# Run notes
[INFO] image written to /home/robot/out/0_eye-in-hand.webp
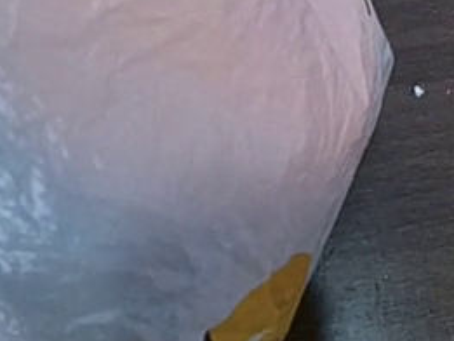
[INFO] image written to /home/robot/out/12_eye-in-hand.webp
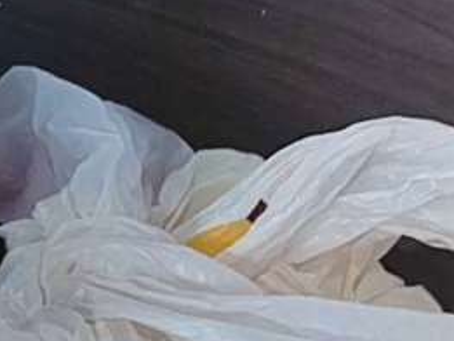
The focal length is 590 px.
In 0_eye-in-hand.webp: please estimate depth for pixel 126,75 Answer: 2.9 in.
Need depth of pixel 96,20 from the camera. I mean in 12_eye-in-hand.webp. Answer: 14.5 in.
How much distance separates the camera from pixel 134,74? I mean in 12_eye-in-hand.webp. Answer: 13.4 in.
